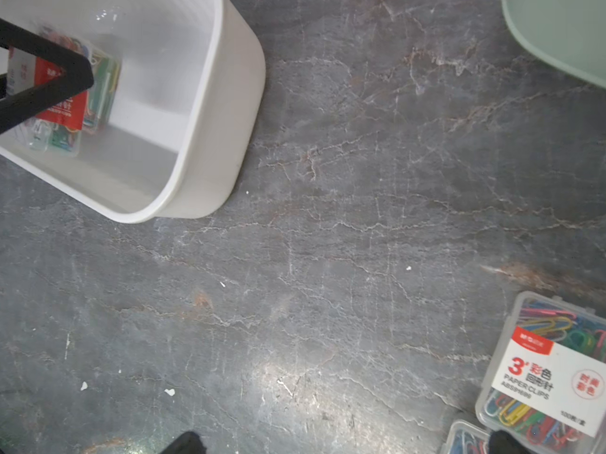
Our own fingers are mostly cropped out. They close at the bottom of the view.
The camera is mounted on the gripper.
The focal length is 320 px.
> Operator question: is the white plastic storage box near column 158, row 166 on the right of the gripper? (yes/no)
no
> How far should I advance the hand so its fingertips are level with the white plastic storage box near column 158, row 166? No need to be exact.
about 22 centimeters
